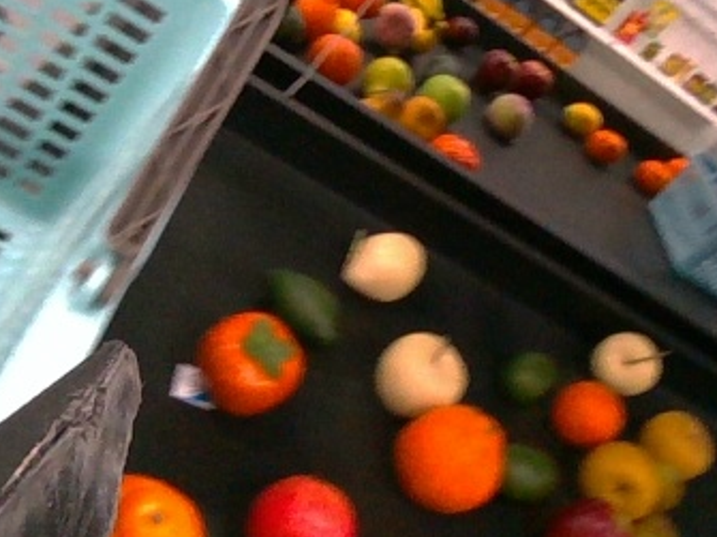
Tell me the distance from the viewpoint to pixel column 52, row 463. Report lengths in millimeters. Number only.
84
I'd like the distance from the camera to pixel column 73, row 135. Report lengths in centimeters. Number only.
51.3
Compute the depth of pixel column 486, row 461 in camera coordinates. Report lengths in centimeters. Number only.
77.6
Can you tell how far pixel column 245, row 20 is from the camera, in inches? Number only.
10.6
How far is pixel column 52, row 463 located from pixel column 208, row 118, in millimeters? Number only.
199
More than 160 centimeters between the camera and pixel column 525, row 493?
No.
